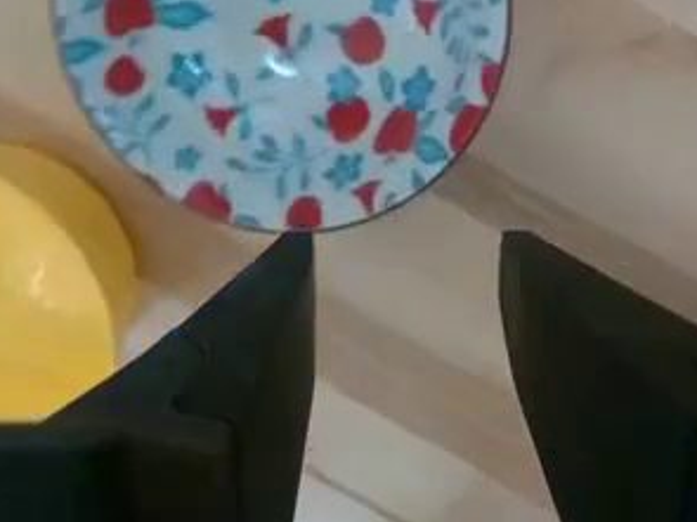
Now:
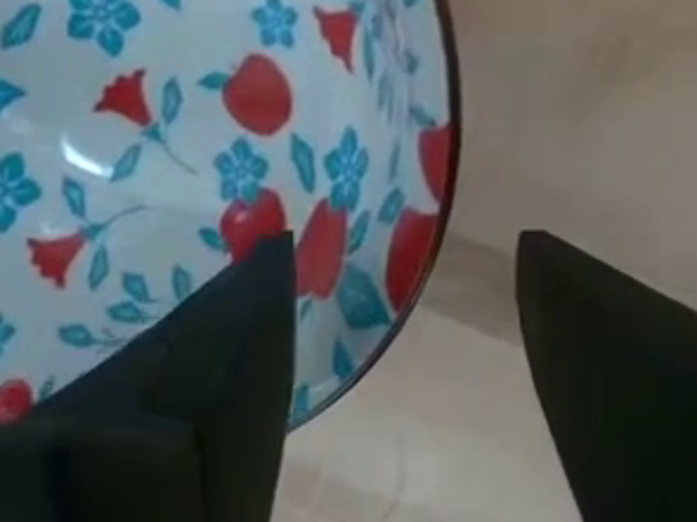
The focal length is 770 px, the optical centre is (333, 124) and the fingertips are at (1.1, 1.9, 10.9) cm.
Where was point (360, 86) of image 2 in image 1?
[434, 43]
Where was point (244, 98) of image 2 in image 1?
[353, 41]
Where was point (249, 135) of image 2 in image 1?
[351, 64]
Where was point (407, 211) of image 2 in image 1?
[468, 103]
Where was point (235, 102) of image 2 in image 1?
[346, 43]
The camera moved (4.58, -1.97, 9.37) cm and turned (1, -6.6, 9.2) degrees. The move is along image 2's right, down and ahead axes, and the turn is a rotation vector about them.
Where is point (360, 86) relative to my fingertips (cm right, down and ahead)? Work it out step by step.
In image 1: (434, 43)
Lens distortion: small
With the camera's turn undone = (434, 43) rotated by (-1, 6.6, -9.2) degrees = (512, 32)
Parallax in x = 512 - 360 = 152 px
Pixels from centre = 512 - 333 = 179 px
Depth = (focal length * move right - pixels from centre * move ahead) / parallax = (770 * 4.58 - 179 * 9.37) / 152 = (3526.6 - 1677.23) / 152 = 1849.37 / 152 = 12.2 cm
Right of the camera = (x - centre x) * depth / focal length = (360 - 333) * 12.2 / 770 = 0.4 cm
Down from the camera = (y - centre y) * depth / focal length = (86 - 124) * 12.2 / 770 = -0.6 cm
From the fingertips = (right, down, depth) - fingertips = (0.4, -0.6, 12.2) - (1.1, 1.9, 10.9) = (-0.7, -2.5, 1.3) cm
If I closed now, would that point be between the fingertips? no
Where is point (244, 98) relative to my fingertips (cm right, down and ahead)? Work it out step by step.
In image 1: (353, 41)
Lens distortion: small
With the camera's turn undone = (353, 41) rotated by (-1, 6.6, -9.2) degrees = (429, 45)
Parallax in x = 429 - 244 = 185 px
Pixels from centre = 429 - 333 = 96 px
Depth = (focal length * move right - pixels from centre * move ahead) / parallax = (770 * 4.58 - 96 * 9.37) / 185 = (3526.6 - 899.52) / 185 = 2627.08 / 185 = 14.2 cm
Right of the camera = (x - centre x) * depth / focal length = (244 - 333) * 14.2 / 770 = -1.6 cm
Down from the camera = (y - centre y) * depth / focal length = (98 - 124) * 14.2 / 770 = -0.5 cm
From the fingertips = (right, down, depth) - fingertips = (-1.6, -0.5, 14.2) - (1.1, 1.9, 10.9) = (-2.7, -2.4, 3.3) cm
If I closed now, would that point be between the fingertips? no
